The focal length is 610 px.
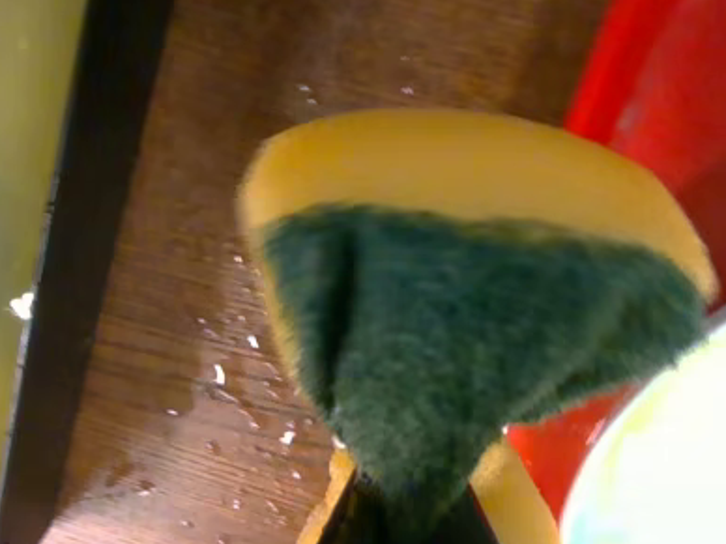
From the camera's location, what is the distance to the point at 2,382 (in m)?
0.204

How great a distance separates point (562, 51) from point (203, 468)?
0.164 meters

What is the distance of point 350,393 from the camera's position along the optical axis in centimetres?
7.1

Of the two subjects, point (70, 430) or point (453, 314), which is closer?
point (453, 314)

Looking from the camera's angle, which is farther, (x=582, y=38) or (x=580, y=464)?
(x=580, y=464)

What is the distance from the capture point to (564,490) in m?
0.168

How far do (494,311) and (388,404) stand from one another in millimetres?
16

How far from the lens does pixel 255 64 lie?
152mm

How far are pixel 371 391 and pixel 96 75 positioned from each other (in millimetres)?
100

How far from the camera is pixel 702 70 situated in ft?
0.417

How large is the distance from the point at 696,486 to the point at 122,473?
180mm

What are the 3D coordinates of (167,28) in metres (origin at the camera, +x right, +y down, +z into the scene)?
(-0.048, -0.060, 0.154)

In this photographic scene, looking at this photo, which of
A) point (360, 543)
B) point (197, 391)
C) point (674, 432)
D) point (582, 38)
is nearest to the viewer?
point (360, 543)

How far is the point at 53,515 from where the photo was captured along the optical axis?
22.4cm

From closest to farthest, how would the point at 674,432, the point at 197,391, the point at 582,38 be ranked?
the point at 582,38 → the point at 674,432 → the point at 197,391

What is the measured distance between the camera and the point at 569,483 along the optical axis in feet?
0.548

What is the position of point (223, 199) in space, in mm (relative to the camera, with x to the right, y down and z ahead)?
(-37, -20, 168)

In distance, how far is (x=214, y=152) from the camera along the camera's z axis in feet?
0.536

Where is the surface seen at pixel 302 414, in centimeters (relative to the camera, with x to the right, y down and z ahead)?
(-1.8, 4.3, 18.6)

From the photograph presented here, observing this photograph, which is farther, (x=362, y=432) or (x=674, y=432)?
(x=674, y=432)

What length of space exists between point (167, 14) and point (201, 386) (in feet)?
0.347

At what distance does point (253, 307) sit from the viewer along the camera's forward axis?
177 millimetres

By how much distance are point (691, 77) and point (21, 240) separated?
18.3cm
